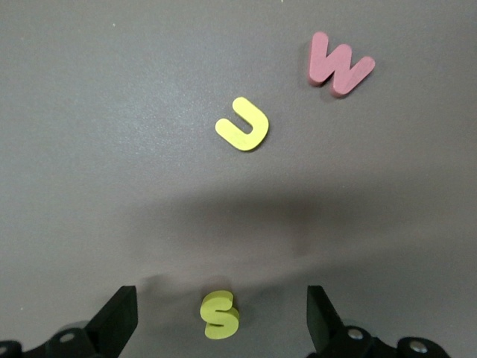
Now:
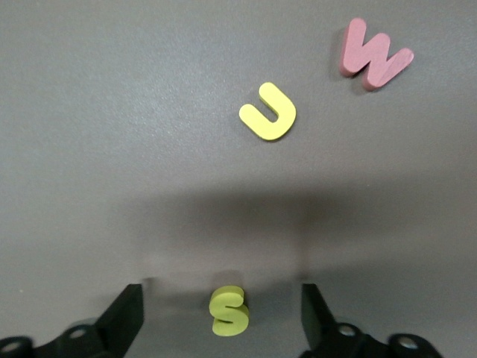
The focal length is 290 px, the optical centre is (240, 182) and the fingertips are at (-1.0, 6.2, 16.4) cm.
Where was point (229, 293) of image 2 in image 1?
[218, 298]
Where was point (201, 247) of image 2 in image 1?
[190, 255]
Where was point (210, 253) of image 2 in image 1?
[199, 260]
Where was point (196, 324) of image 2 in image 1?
[189, 328]
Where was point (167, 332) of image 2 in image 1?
[162, 336]
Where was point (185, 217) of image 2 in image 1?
[173, 228]
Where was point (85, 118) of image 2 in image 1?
[72, 141]
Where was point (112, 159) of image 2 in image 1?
[100, 178]
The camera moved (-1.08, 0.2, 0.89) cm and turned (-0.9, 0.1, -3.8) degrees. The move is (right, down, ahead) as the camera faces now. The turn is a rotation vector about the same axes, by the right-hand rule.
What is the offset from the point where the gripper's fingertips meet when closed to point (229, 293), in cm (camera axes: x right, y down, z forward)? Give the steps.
In image 1: (218, 298)
Lens distortion: small
With the camera's turn undone = (218, 298) rotated by (0.9, -0.1, 3.8) degrees = (210, 291)
Disparity in x = 210 − 229 = -19 px
Pixels from centre = 210 − 240 = -30 px
Depth = (focal length × move right − pixels from centre × move ahead) / disparity = (290 × (-1.08) − (-30) × 0.89) / (-19) = (-313.2 − (-26.7)) / (-19) = -286.5 / (-19) = 15.1 cm
Right of the camera = (x − centre x) × depth / focal length = (229 − 240) × 15.1 / 290 = -0.6 cm
Down from the camera = (y − centre y) × depth / focal length = (293 − 182) × 15.1 / 290 = 5.8 cm
From the fingertips = (right, down, depth) − fingertips = (-0.6, 5.8, 15.1) − (-1.0, 6.2, 16.4) = (0.4, -0.4, -1.3) cm
Between the fingers? yes
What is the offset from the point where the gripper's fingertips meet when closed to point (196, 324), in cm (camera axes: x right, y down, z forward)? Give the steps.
In image 1: (189, 328)
Lens distortion: small
With the camera's turn undone = (189, 328) rotated by (0.9, -0.1, 3.8) degrees = (180, 319)
Disparity in x = 180 − 196 = -16 px
Pixels from centre = 180 − 240 = -60 px
Depth = (focal length × move right − pixels from centre × move ahead) / disparity = (290 × (-1.08) − (-60) × 0.89) / (-16) = (-313.2 − (-53.4)) / (-16) = -259.8 / (-16) = 16.2 cm
Right of the camera = (x − centre x) × depth / focal length = (196 − 240) × 16.2 / 290 = -2.5 cm
Down from the camera = (y − centre y) × depth / focal length = (324 − 182) × 16.2 / 290 = 7.9 cm
From the fingertips = (right, down, depth) − fingertips = (-2.5, 7.9, 16.2) − (-1.0, 6.2, 16.4) = (-1.5, 1.7, -0.2) cm
Between the fingers? maybe
